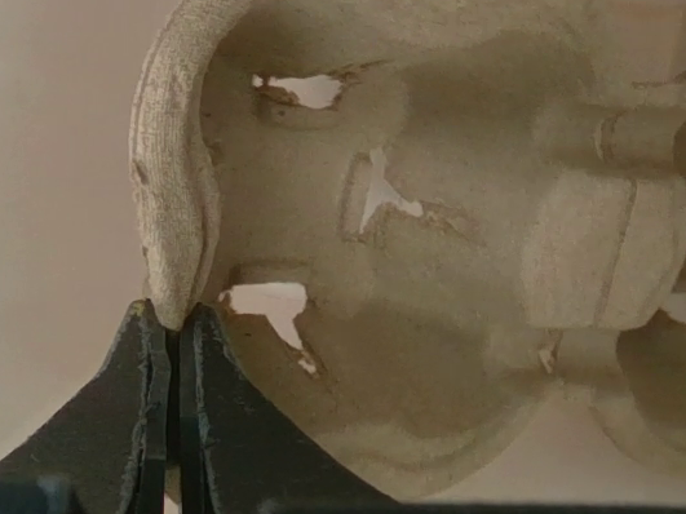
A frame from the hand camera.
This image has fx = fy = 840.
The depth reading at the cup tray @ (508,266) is 167 mm.
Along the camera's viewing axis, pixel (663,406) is 191 mm out.
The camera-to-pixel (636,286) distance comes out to 169 mm.
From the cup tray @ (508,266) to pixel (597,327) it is 22 mm.
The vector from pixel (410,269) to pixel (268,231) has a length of 30 mm.
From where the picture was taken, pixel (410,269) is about 171 mm away.
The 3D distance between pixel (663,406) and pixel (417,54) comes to 93 mm.
